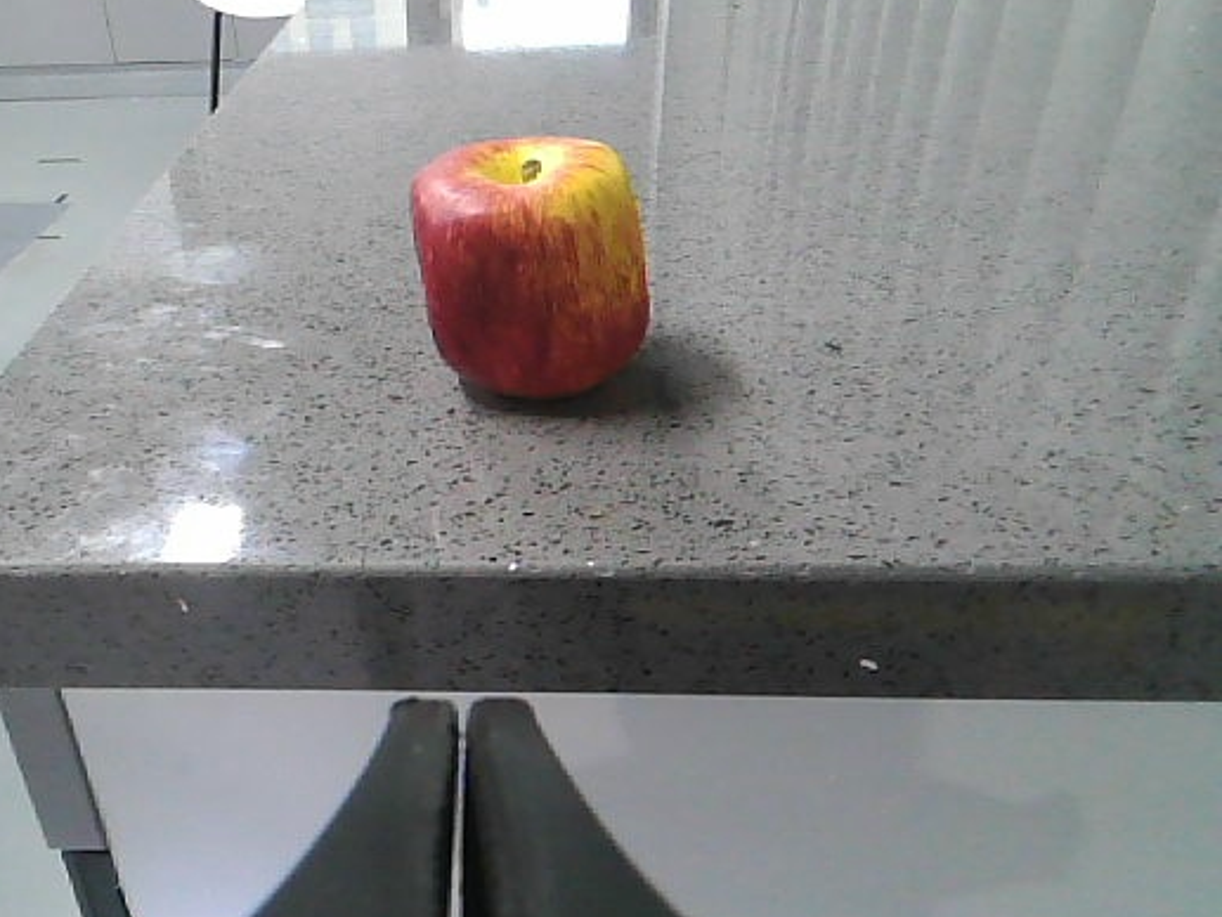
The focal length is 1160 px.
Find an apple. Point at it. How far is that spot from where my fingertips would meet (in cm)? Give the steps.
Where the fingertips would meet: at (463, 784), depth ~ 12.0 cm
Apple: at (525, 223), depth ~ 29.9 cm
Ahead = object depth - fingertip depth = 29.9 - 12.0 = 17.9 cm
Right of the fingertips ~ 1.6 cm
Down from the fingertips ~ -10.0 cm
Straight-line distance = sqrt(ahead**2 + right**2 + down**2) = sqrt(17.9**2 + 1.6**2 + (-10.0)**2) = 20.6 cm
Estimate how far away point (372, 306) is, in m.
0.400
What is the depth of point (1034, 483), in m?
0.293
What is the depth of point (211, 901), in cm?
35.3
